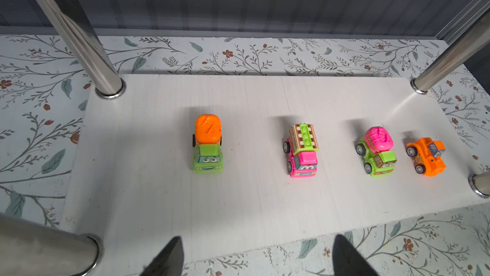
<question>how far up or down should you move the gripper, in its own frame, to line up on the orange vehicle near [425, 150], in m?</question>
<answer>down by 0.07 m</answer>
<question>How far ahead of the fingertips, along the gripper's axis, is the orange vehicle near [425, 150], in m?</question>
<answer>0.17 m</answer>
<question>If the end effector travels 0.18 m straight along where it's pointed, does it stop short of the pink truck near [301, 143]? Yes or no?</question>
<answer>no</answer>
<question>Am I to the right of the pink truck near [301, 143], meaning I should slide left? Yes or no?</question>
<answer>no</answer>
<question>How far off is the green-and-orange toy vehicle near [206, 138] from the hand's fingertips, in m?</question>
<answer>0.13 m</answer>
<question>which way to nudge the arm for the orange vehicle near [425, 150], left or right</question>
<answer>right</answer>
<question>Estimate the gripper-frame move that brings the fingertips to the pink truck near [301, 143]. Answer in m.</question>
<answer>right by 0.05 m; down by 0.03 m; forward by 0.14 m</answer>
